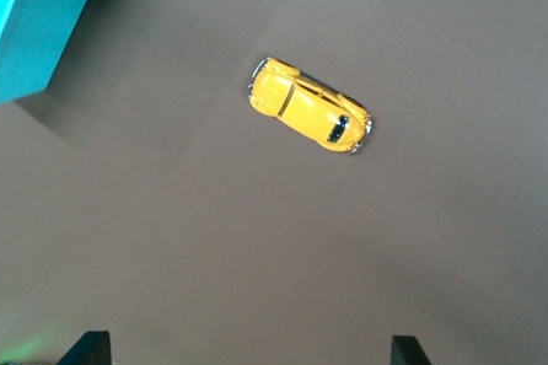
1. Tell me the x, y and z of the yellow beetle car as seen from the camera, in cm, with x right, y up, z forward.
(0.0, 7.5, 40.5)
